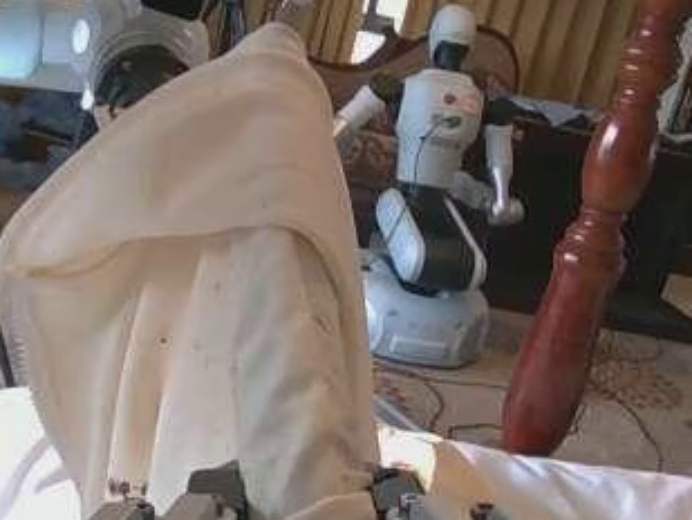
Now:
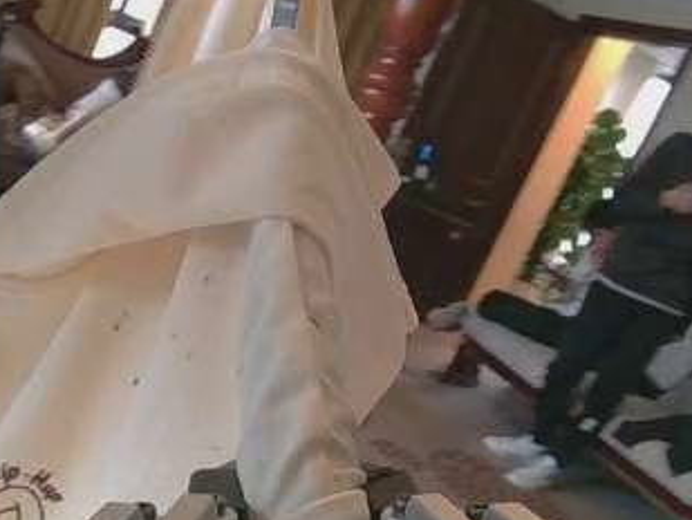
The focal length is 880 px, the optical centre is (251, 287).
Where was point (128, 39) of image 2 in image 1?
[379, 39]
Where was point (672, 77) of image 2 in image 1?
out of view
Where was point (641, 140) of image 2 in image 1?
out of view
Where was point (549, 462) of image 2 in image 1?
out of view
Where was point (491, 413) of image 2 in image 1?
out of view
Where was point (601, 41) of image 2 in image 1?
out of view
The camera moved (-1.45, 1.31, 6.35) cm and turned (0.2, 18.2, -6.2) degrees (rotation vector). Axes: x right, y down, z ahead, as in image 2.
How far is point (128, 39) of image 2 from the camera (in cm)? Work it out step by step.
Match in image 1: (379, 39)
Lens distortion: small
With the camera's turn undone = (379, 39) rotated by (-0.2, -18.2, 6.2) degrees = (124, 42)
Disparity in x = 124 - 128 = -4 px, too small to triangulate
Estimated depth ≈ 518.5 cm
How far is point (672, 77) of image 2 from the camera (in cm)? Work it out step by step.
Match in image 1: out of view, so can't triangulate
Estimated depth ≈ 458.7 cm
